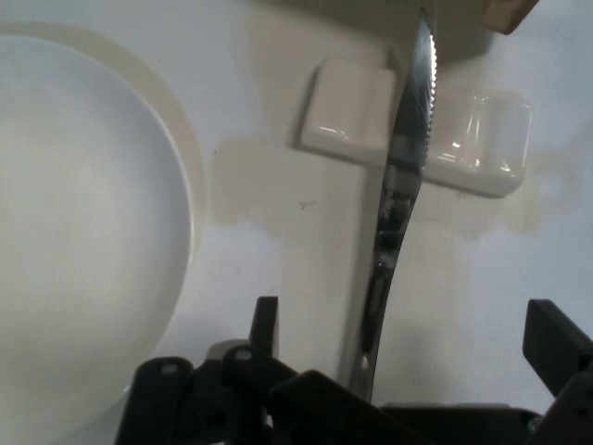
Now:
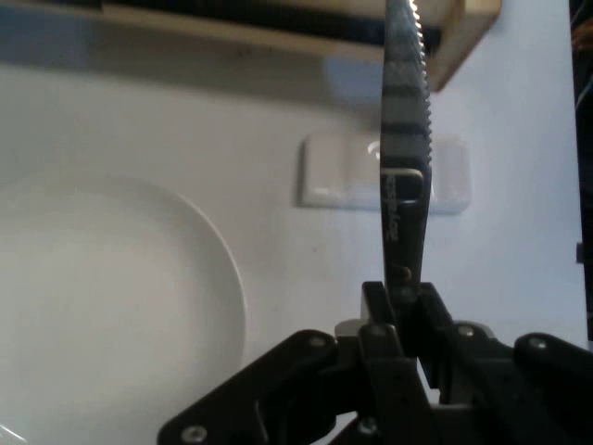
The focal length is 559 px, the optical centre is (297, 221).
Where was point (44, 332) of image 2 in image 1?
out of view
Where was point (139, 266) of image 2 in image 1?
[78, 183]
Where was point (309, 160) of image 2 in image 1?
[319, 89]
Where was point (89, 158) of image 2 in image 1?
[48, 40]
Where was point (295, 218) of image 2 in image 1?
[287, 162]
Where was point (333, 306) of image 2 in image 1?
[312, 282]
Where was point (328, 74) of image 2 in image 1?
out of view
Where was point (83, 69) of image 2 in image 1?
out of view
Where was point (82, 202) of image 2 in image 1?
[24, 89]
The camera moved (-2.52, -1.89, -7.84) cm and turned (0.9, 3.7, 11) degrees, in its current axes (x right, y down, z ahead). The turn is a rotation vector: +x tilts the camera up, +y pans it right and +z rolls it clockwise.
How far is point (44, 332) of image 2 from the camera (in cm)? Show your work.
In image 1: out of view, so can't triangulate
Depth ≈ 32.4 cm
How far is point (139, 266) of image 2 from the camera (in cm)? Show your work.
In image 1: (78, 183)
Lens distortion: small
With the camera's turn undone = (78, 183) rotated by (-0.9, -3.7, -11) degrees = (33, 238)
Shift in x = 33 - 139 = -106 px
Pixels from centre = 33 - 297 = -264 px
Depth = (focal length · move right - pixels from centre · move ahead) / shift = (559 · (-2.52) - (-264) · (-7.84)) / (-106) = (-1408.68 - 2069.76) / (-106) = -3478.44 / (-106) = 32.8 cm
